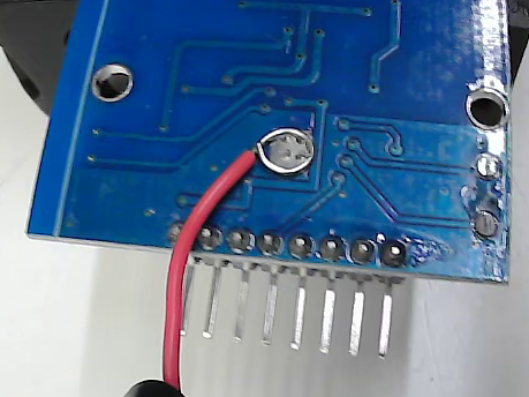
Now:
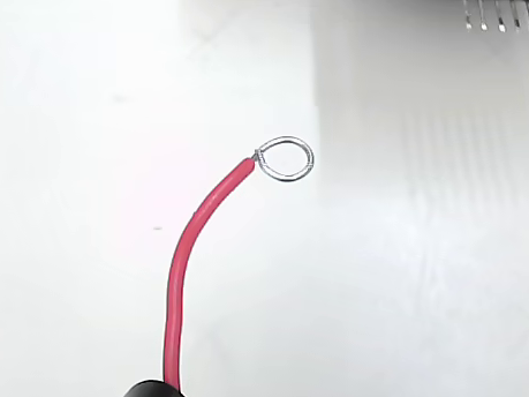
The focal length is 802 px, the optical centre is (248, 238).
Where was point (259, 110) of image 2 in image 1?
[22, 310]
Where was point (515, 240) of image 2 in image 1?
out of view
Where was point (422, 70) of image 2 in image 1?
[233, 273]
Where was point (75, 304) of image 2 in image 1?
out of view
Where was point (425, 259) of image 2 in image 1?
out of view
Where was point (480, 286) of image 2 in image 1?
out of view
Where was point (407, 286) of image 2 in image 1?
out of view
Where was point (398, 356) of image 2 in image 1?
out of view
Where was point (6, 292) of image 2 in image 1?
out of view
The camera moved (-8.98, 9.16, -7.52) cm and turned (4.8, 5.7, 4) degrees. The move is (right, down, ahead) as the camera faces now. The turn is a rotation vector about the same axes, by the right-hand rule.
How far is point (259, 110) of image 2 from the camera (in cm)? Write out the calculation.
In image 1: (22, 310)
Lens distortion: too large to triangulate
Depth ≈ 28.9 cm
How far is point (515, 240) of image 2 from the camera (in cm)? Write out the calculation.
In image 1: out of view, so can't triangulate
Depth ≈ 26.1 cm
